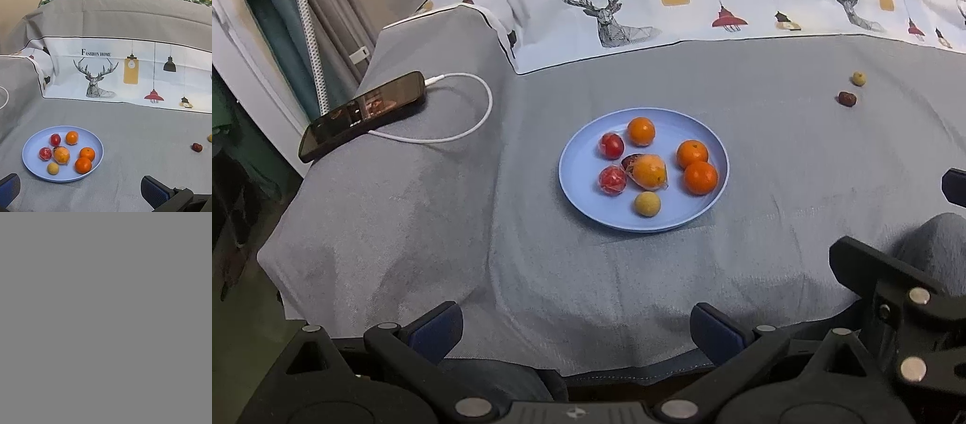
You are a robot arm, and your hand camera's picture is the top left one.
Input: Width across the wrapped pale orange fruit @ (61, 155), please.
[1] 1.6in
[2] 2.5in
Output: 1
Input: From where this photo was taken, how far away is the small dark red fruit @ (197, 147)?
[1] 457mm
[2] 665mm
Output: 1
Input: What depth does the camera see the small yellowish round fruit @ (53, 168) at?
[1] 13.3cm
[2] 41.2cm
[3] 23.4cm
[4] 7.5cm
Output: 2
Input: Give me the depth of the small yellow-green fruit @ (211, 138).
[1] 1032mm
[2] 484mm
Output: 2
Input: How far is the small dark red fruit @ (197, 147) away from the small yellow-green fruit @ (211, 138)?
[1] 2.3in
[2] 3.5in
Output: 2
